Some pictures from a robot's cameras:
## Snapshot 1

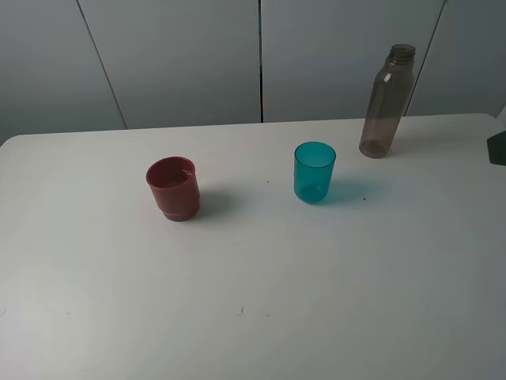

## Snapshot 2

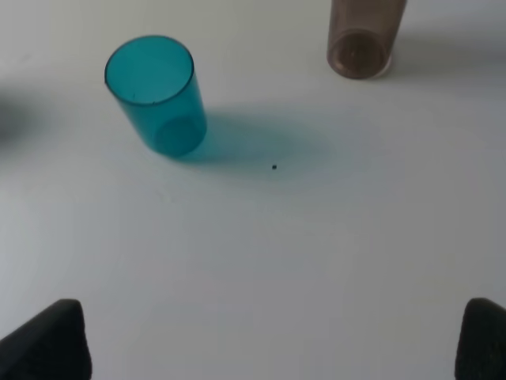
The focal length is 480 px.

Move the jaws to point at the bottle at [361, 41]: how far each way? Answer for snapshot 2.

Right by 4.2 in, then up by 1.1 in

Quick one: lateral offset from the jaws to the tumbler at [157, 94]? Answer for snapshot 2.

Left by 3.4 in

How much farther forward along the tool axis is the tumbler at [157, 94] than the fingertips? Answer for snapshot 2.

About 14.5 in

